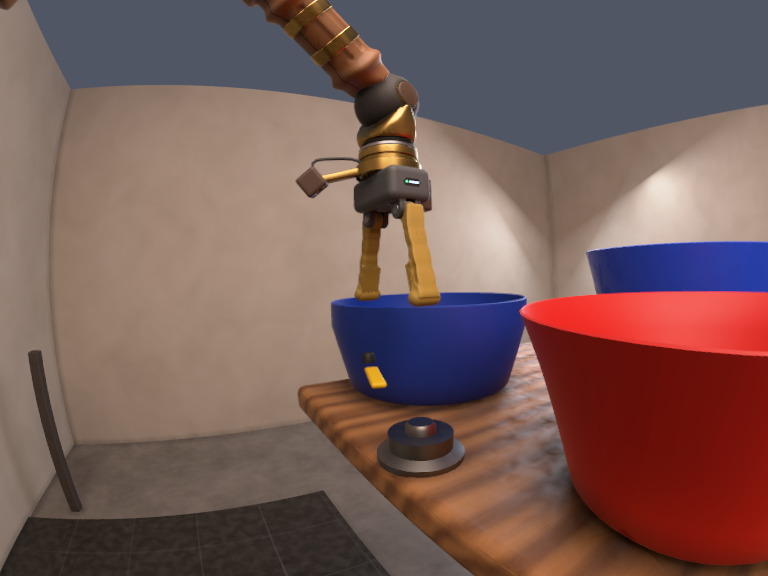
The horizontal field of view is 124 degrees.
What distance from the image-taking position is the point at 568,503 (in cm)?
24.5

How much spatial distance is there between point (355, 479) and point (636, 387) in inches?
70.17

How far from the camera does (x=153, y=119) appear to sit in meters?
1.826

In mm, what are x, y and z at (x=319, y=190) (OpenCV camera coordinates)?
(-65, -99, 348)

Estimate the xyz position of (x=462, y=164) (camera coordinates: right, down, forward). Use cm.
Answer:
(71.7, -112.8, 306.6)

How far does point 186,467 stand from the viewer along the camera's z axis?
63.62 inches

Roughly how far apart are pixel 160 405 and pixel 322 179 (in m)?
2.266

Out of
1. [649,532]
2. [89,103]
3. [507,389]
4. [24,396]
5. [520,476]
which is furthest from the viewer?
[89,103]

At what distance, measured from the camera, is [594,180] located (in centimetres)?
316.6

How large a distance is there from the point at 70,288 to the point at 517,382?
7.937 ft

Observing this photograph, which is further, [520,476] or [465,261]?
[465,261]

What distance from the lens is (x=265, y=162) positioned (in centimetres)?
222.8

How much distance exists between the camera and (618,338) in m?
0.150

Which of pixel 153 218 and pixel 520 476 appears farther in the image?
pixel 153 218

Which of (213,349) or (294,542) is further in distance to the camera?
(213,349)

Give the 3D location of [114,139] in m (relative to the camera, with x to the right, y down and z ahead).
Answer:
(-1.748, -0.963, 1.704)

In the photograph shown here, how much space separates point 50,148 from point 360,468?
8.209ft

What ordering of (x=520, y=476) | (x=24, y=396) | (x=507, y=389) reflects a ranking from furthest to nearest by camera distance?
(x=24, y=396), (x=507, y=389), (x=520, y=476)

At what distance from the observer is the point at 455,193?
302.4 centimetres

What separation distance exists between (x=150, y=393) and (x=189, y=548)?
3.975 feet

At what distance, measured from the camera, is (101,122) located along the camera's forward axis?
64.61 inches

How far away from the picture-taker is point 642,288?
692 mm

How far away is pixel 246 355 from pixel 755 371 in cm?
239.7
